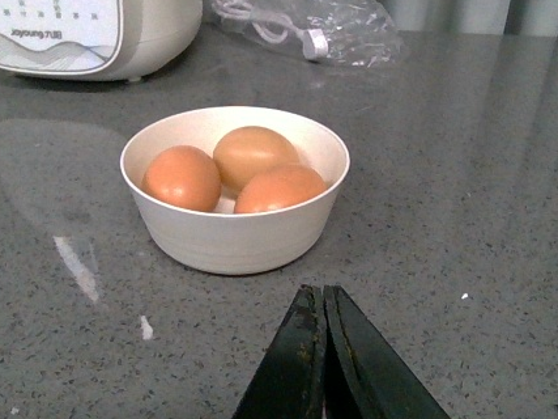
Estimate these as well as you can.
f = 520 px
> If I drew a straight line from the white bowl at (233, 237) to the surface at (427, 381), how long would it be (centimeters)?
Roughly 10.1 centimeters.
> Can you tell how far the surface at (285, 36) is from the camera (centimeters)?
Roughly 57.6 centimeters.
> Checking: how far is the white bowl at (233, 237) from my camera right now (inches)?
Roughly 9.3 inches.
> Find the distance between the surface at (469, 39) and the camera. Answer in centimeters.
Roughly 65.2 centimeters.
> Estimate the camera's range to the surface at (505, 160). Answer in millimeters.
Roughly 380 millimeters.
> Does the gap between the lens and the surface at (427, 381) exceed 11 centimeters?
Yes.
